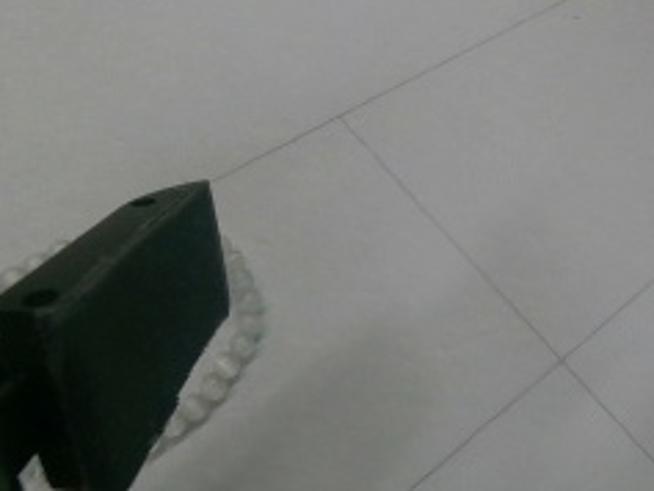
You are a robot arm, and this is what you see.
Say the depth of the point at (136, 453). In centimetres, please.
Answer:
Roughly 8.0 centimetres
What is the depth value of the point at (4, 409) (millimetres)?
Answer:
Roughly 69 millimetres
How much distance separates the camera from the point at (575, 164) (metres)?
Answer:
Roughly 0.169 metres
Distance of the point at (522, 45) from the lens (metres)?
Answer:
Roughly 0.193 metres
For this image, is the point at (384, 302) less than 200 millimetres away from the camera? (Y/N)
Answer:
Y
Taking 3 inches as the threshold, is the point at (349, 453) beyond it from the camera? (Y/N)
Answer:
Y
